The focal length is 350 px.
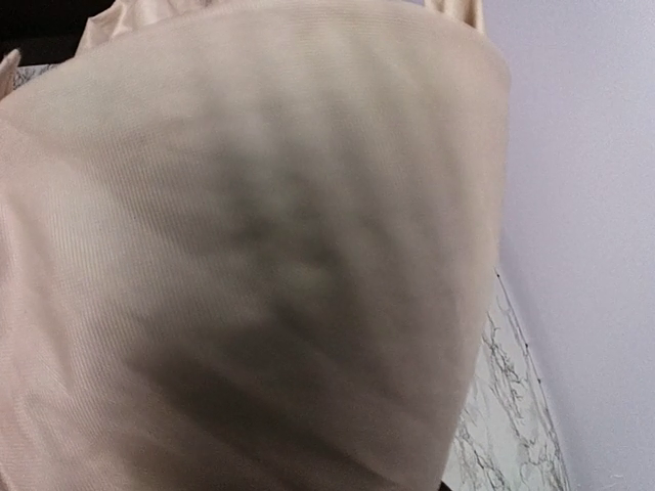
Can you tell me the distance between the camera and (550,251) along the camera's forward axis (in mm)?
497

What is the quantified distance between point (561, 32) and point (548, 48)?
0.042 m

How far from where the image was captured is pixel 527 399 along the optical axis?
43.8 cm

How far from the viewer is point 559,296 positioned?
19.06 inches

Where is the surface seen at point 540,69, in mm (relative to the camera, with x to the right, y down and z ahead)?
(381, -300, 471)

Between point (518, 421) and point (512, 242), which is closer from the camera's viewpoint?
point (518, 421)

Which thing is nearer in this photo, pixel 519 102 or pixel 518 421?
pixel 518 421

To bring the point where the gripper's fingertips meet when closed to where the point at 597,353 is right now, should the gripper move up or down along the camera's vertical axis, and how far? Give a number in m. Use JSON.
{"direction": "down", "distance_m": 0.125}

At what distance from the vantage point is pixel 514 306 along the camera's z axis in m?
0.532

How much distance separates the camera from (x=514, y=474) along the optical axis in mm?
354

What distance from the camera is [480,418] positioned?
37.0 cm

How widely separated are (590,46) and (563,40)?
0.164ft

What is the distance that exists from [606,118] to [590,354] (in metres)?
0.377

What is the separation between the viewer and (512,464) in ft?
1.183

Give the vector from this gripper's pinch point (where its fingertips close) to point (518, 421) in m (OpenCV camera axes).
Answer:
(0.284, 0.203, 0.312)

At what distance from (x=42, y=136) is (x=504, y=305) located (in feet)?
1.948

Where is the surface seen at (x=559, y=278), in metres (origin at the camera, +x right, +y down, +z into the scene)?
(0.394, 0.057, 0.484)

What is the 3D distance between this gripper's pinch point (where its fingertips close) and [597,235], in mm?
551

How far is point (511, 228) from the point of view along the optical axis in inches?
21.73

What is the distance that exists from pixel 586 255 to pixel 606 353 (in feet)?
0.538

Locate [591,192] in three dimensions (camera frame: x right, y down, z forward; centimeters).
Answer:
(42.6, -8.0, 43.4)

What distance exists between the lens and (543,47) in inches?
18.06

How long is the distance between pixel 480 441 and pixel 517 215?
0.375 m

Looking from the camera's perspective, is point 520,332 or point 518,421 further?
point 520,332
